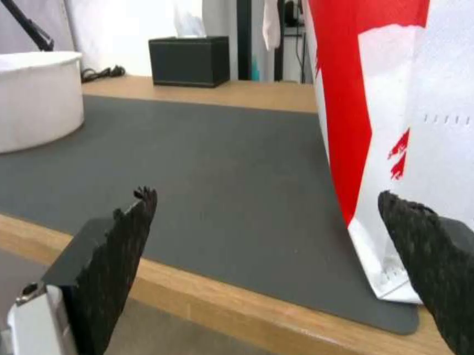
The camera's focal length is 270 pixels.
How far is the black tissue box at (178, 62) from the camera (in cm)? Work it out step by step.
True size: about 22.9 cm
Edges: (151, 63), (229, 61)
Size in the image = sqrt((229 - 151)^2 + (63 - 61)^2) = 78 px
Distance from the camera = focal length * true size / size in the image = 270 * 22.9 / 78 = 79.3 cm
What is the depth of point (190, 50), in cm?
72.7
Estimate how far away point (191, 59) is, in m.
0.735
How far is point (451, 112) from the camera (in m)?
0.151
